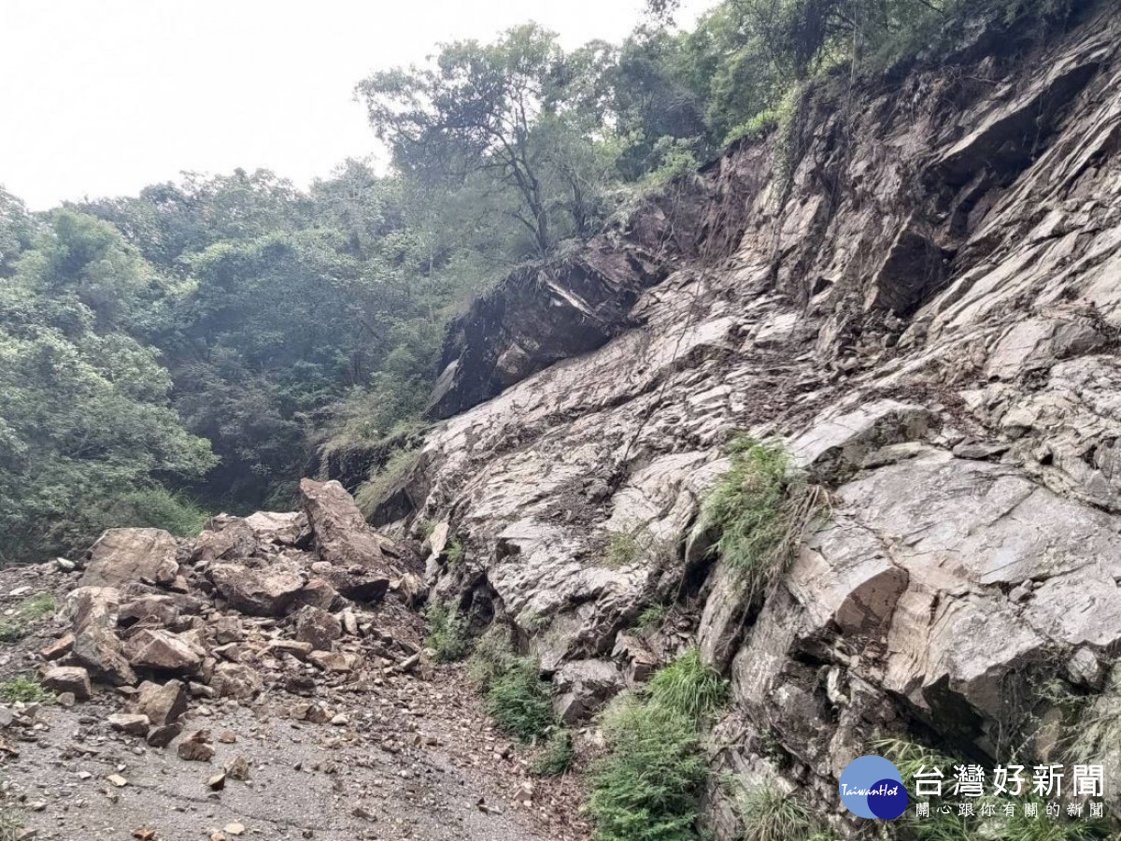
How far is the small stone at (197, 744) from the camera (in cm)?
448.0
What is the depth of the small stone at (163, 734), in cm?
455.5
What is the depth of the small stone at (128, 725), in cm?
459.8
